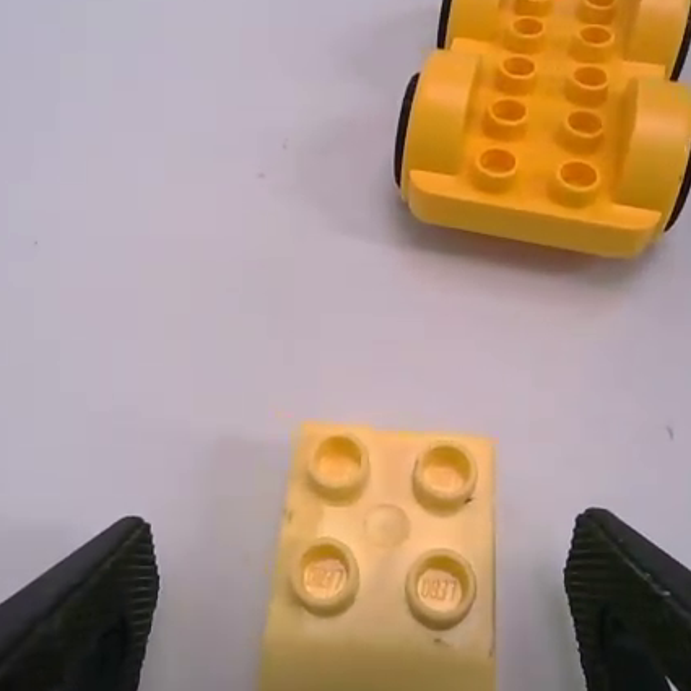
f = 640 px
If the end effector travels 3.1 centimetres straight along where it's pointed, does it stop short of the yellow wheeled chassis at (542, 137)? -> Yes
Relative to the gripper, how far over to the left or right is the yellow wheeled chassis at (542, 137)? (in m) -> Just about 0.039 metres right.
